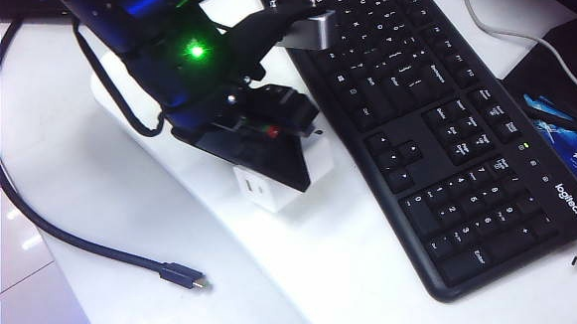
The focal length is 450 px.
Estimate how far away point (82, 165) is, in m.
0.434
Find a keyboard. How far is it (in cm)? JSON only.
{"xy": [478, 197], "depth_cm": 36.0}
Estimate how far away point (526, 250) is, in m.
0.342
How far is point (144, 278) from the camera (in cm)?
37.6
